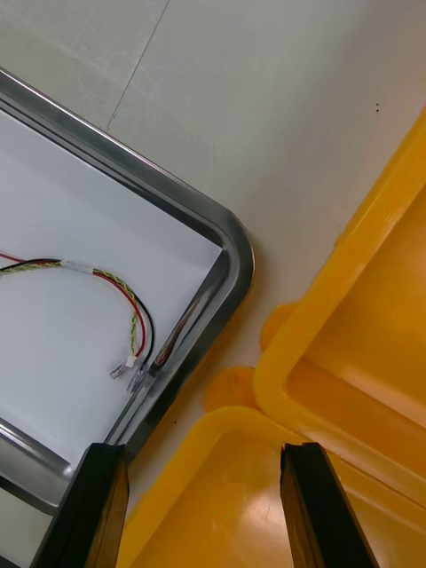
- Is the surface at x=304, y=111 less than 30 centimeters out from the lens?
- yes
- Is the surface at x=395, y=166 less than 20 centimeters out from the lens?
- yes
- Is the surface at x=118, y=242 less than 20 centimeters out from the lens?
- no
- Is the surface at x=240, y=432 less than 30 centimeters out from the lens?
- yes
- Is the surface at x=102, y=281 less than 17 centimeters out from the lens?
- no
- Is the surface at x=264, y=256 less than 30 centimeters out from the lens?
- yes
